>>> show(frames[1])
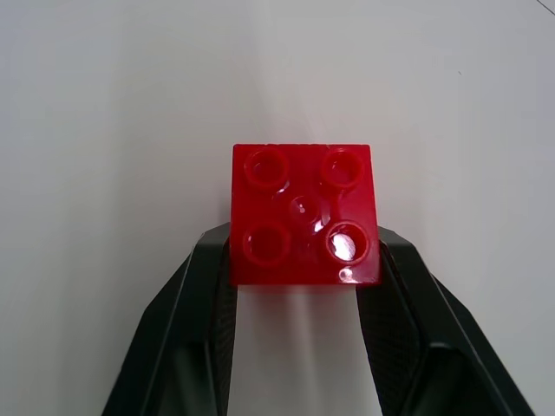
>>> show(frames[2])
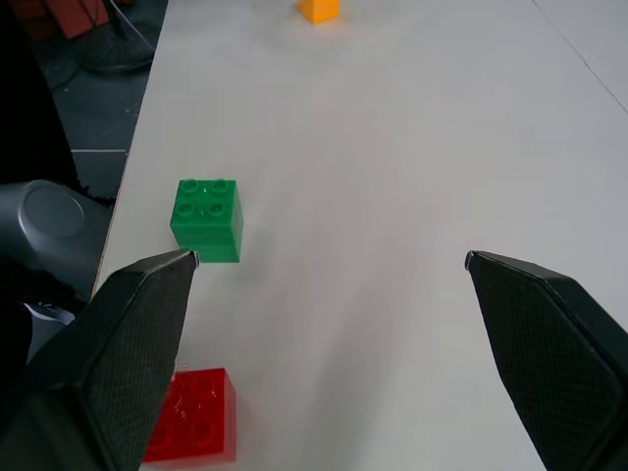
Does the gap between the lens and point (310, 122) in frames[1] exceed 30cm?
No
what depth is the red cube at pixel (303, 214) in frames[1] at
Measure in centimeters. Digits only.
7
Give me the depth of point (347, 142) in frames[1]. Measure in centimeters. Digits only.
12
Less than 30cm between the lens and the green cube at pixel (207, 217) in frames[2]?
Yes
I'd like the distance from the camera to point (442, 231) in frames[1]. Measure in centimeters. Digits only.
11
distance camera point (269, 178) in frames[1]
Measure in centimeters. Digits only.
8
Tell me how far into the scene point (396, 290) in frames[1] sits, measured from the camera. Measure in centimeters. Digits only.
6
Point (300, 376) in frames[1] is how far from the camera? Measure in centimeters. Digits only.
10
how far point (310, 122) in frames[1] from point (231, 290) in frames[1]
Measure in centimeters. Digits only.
7
